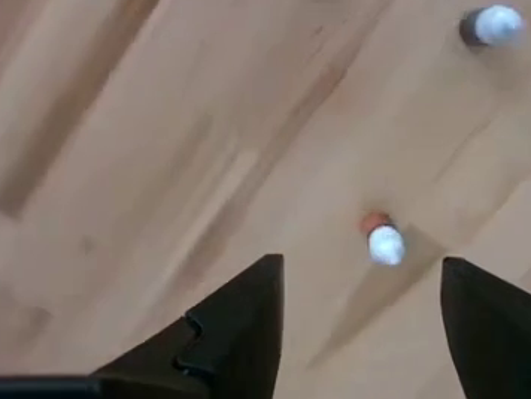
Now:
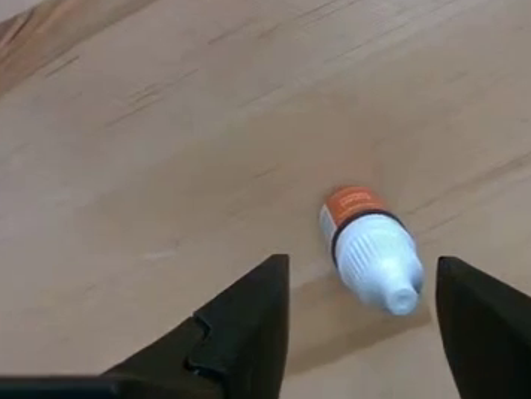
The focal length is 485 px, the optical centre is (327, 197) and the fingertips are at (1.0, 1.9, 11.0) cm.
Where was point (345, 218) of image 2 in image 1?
[370, 228]
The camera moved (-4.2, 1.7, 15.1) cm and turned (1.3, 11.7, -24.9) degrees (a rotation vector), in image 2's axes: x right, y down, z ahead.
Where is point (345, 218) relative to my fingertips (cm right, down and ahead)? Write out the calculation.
Same point in image 1: (370, 228)
Lens distortion: small
With the camera's turn undone = (370, 228) rotated by (-1.3, -11.7, 24.9) degrees = (254, 233)
Parallax in x = 254 - 345 = -91 px
Pixels from centre = 254 - 327 = -73 px
Depth = (focal length * move right - pixels from centre * move ahead) / parallax = (485 * (-4.2) - (-73) * 15.1) / (-91) = (-2037 - (-1102.3)) / (-91) = -934.7 / (-91) = 10.3 cm
Right of the camera = (x - centre x) * depth / focal length = (345 - 327) * 10.3 / 485 = 0.4 cm
Down from the camera = (y - centre y) * depth / focal length = (218 - 197) * 10.3 / 485 = 0.4 cm
From the fingertips = (right, down, depth) - fingertips = (0.4, 0.4, 10.3) - (1.0, 1.9, 11.0) = (-0.6, -1.5, -0.7) cm
Is that point where the fingertips would close? maybe
